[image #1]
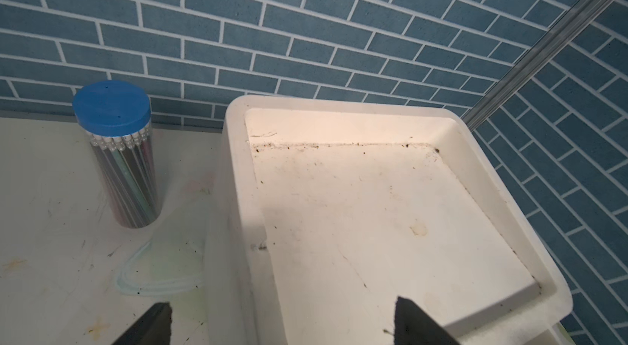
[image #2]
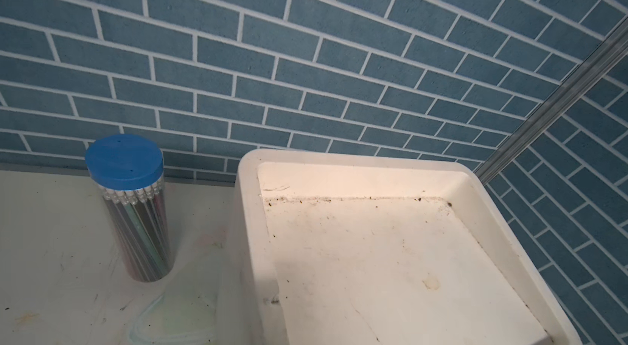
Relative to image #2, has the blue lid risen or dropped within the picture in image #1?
Risen.
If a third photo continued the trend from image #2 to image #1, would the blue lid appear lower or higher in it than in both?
Higher.
